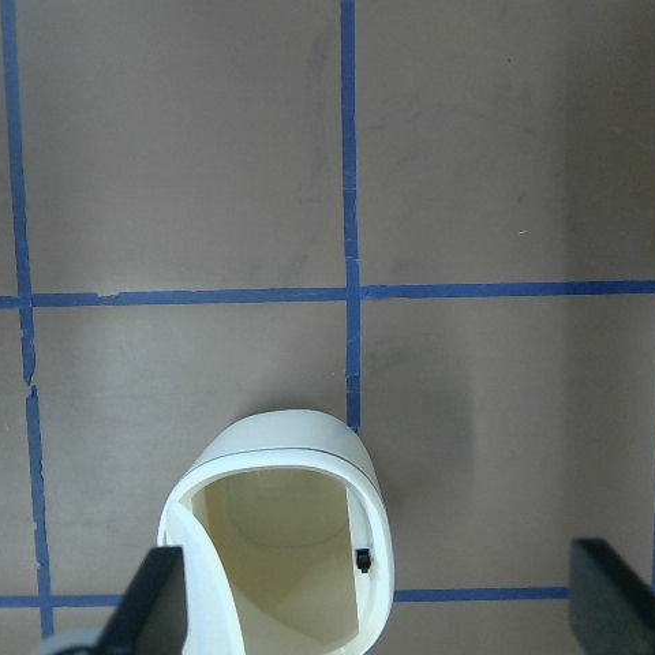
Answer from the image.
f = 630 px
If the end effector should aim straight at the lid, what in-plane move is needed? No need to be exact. 8 centimeters left, 12 centimeters down
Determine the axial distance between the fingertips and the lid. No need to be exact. ~18 centimeters
